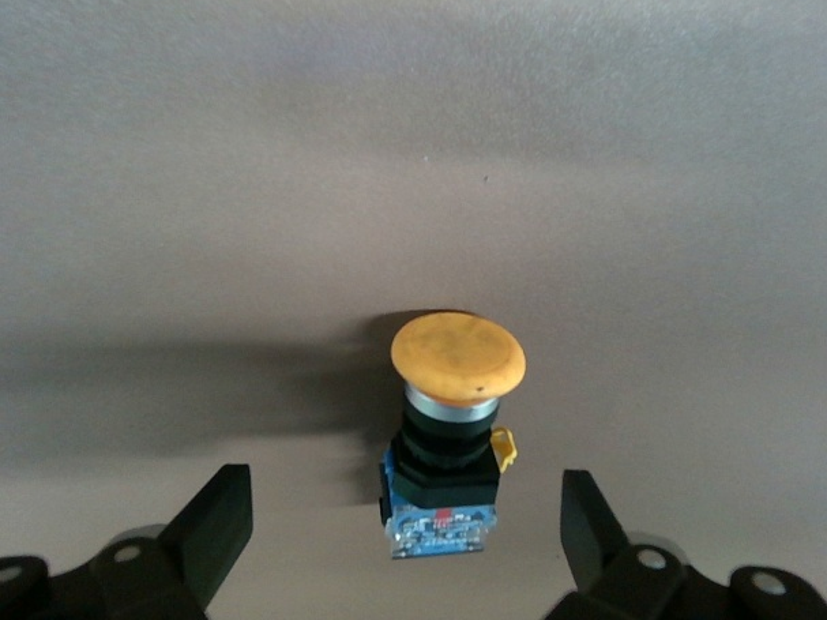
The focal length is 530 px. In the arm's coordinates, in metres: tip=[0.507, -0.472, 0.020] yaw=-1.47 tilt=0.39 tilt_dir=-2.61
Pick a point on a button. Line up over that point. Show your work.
Button: at (447, 447)
Spot straight below the gripper: (407, 498)
Gap right in the picture ≈ 0.012 m
Gap up in the picture ≈ 0.020 m
Picture right, in the arm's axes = (cos(yaw), sin(yaw)) = (cos(-1.47), sin(-1.47)) = (0.101, -0.995)
Picture up, in the arm's axes = (-sin(yaw), cos(yaw)) = (0.995, 0.101)
Move = gap right × picture right + gap up × picture up = 0.012 × (0.101, -0.995) + 0.020 × (0.995, 0.101) = (0.021, -0.010) m
New position = tip + move = (0.507, -0.472) + (0.021, -0.010) = (0.528, -0.482) m
Length of the move = √(0.021² + (-0.010)²) = 0.023 m
Lined up before the move (within 0.02 m)? 0.023 ≥ 0.02, so no
